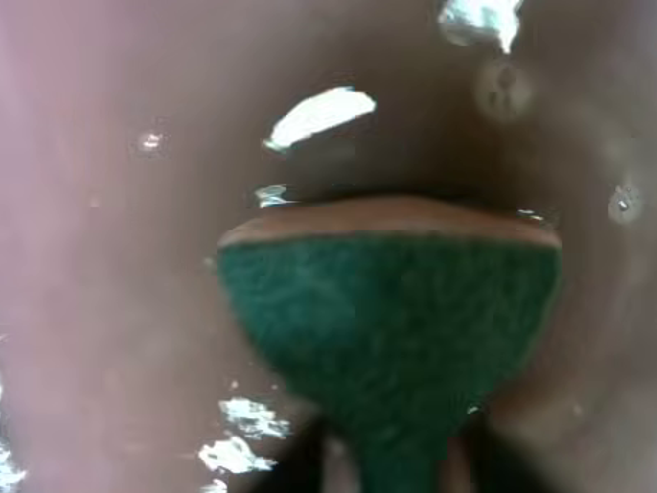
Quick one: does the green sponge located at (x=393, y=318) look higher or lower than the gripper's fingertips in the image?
higher
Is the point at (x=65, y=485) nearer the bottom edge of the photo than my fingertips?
yes
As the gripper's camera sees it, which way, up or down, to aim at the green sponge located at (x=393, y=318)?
up
